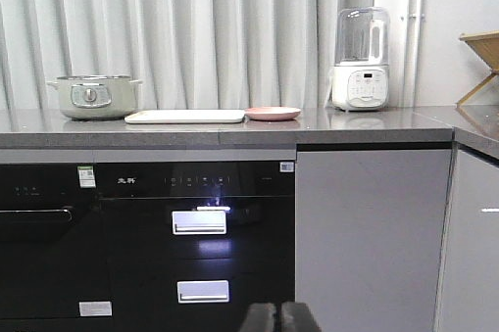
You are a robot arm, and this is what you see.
0.3 m of clearance, enough for the pot at <97, 96>?
[a] Yes
[b] No

[a]

